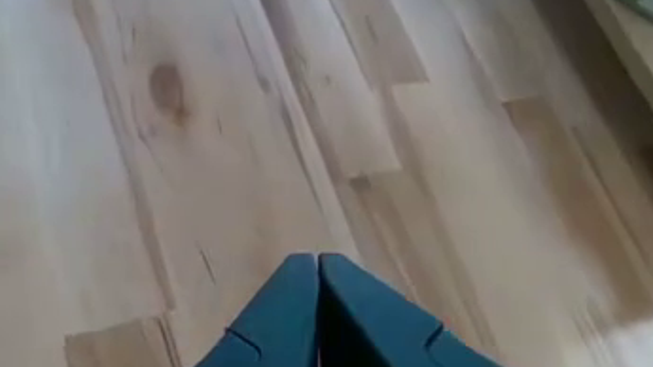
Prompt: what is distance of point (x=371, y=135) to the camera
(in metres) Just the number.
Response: 0.320

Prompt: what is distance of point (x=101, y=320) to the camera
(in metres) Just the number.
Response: 0.222

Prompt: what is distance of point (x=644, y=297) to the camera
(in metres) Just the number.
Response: 0.350

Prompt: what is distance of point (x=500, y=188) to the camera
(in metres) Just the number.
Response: 0.342

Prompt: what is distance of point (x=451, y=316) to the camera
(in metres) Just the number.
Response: 0.291

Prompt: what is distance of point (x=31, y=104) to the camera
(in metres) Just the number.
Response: 0.247

